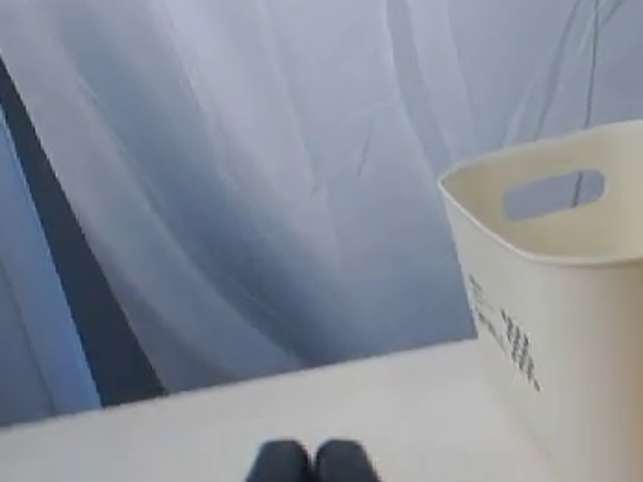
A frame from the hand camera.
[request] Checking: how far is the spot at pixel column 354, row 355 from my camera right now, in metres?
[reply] 0.911 m
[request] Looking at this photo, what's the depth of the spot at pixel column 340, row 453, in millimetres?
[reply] 111 mm
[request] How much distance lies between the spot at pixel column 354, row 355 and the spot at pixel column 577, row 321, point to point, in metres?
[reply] 0.478 m
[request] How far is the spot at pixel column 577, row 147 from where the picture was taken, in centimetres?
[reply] 64.6 cm
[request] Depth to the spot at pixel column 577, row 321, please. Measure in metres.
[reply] 0.449 m
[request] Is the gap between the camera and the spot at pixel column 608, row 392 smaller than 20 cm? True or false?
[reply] False
